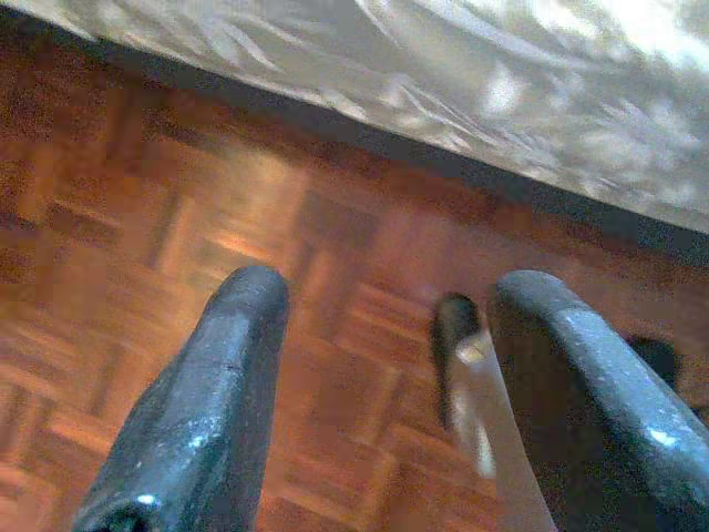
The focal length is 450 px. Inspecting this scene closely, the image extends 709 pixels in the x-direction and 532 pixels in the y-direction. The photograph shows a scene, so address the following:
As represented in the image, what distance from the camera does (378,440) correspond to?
0.677 meters

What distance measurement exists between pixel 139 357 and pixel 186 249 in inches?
7.24

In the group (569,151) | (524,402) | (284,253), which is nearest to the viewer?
(524,402)

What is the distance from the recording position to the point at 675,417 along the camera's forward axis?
0.190 feet

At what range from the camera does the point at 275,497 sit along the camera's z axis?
68.1 centimetres

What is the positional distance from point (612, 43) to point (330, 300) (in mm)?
479

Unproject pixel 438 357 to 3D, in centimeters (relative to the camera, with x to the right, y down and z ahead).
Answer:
(12.3, 13.4, 64.4)

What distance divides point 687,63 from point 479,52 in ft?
0.449

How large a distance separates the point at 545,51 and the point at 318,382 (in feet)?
1.728

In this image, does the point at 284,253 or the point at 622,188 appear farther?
the point at 284,253

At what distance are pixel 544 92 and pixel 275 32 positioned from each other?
0.771 feet

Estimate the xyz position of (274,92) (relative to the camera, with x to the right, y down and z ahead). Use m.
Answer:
(-0.092, -0.202, 0.526)

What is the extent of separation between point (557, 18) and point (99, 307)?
704mm

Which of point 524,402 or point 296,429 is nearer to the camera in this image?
point 524,402

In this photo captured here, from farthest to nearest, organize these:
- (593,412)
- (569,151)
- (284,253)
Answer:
(284,253) → (569,151) → (593,412)

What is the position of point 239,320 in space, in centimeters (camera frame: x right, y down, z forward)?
(-1.9, 0.9, 7.4)

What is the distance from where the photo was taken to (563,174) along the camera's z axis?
1.490ft

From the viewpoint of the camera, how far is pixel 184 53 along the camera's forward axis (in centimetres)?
50.2

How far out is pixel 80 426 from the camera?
708mm

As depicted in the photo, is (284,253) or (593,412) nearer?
(593,412)

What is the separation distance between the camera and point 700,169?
37.8 centimetres

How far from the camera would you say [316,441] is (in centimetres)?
67.9

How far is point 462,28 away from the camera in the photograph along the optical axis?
1.049 ft
